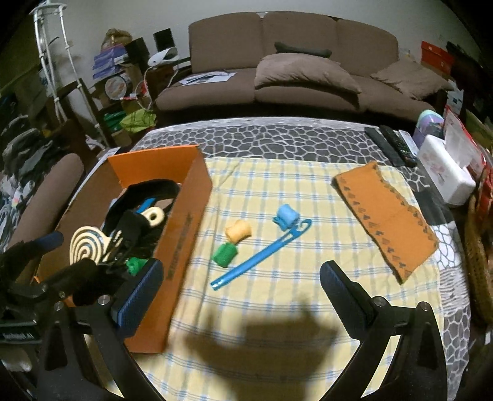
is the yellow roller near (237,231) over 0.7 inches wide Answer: Yes
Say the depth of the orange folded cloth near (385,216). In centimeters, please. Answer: 25.0 centimeters
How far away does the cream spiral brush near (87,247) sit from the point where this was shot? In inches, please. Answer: 7.8 inches
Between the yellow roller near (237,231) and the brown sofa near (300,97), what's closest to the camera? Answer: The yellow roller
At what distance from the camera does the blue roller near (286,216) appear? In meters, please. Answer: 0.269 meters
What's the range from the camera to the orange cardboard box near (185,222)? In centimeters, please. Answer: 23.8 centimeters
